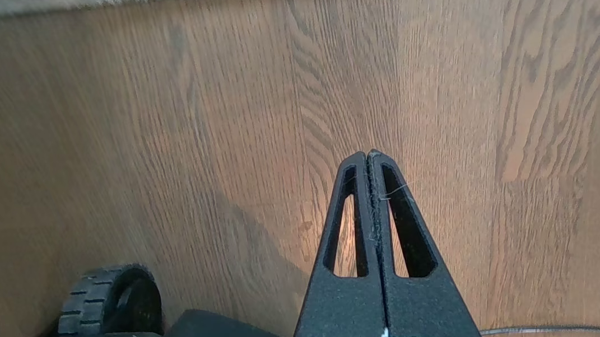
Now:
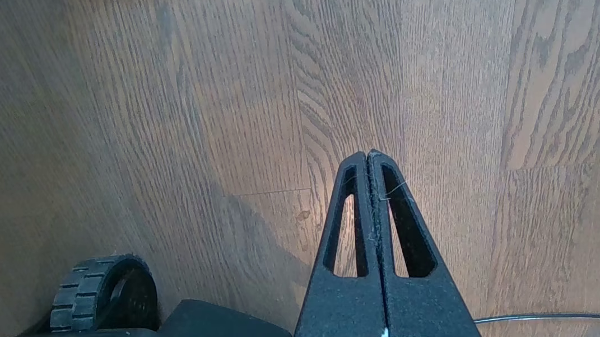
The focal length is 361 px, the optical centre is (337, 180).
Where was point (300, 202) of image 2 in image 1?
[302, 213]
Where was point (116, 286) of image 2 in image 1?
[122, 294]
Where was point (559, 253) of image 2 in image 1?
[556, 264]
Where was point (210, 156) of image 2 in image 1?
[217, 168]
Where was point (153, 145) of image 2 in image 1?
[162, 158]
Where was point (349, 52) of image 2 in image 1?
[350, 70]
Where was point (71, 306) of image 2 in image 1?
[79, 312]
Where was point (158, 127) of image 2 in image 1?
[168, 141]
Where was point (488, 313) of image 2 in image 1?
[488, 325]
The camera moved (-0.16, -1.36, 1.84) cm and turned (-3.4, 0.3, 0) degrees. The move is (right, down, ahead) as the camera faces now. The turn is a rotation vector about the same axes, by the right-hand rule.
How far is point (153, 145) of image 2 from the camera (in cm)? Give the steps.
Match in image 1: (162, 158)
Lens distortion: small
Without the rotation = (162, 158) rotated by (3.4, -0.3, 0) degrees = (159, 136)
Parallax in y = 136 - 145 = -9 px, too small to triangulate
Depth ≈ 45.9 cm
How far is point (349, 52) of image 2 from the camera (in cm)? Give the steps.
Match in image 1: (350, 70)
Lens distortion: small
Without the rotation = (350, 70) rotated by (3.4, -0.3, 0) degrees = (348, 46)
Parallax in y = 46 - 52 = -6 px, too small to triangulate
Depth ≈ 41.1 cm
